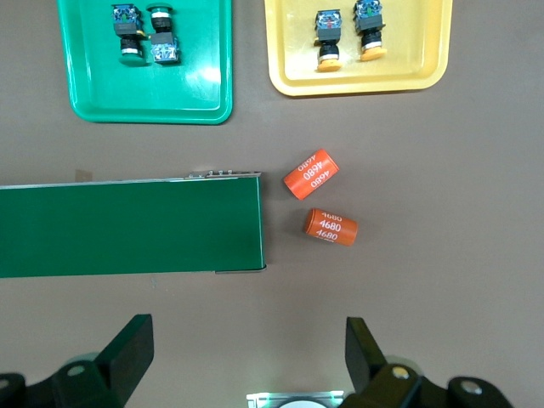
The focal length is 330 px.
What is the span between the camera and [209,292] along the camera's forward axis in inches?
24.17

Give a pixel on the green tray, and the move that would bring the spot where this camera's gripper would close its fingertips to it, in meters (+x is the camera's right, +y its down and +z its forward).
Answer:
(76, 102), offset (-0.300, -0.221, 0.347)

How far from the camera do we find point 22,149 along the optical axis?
0.552m

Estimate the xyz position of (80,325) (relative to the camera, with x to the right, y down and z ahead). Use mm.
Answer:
(-379, 234, 637)

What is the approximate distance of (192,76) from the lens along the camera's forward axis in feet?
1.702

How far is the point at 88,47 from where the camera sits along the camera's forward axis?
1.674 feet

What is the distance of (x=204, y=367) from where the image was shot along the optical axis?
2.156 feet

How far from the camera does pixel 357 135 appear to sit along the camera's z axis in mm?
538

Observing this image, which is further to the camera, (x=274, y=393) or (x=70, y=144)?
(x=274, y=393)

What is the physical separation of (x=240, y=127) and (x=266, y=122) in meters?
0.043

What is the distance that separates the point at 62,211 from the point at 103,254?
0.090 m

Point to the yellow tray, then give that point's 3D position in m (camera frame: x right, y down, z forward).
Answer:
[288, 81], at (0.022, -0.194, 0.511)

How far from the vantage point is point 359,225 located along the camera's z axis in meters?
0.576

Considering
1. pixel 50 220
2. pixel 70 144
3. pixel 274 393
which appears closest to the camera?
pixel 50 220

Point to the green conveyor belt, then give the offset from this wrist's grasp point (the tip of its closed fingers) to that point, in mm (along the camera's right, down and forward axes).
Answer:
(127, 225), offset (-217, -28, 346)

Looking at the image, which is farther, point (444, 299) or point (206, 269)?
point (444, 299)

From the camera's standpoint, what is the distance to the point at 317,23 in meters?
0.472

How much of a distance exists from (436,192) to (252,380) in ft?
1.657

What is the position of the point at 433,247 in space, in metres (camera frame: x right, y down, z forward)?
(0.285, 0.075, 0.584)

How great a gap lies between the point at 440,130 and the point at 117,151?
53.6 cm
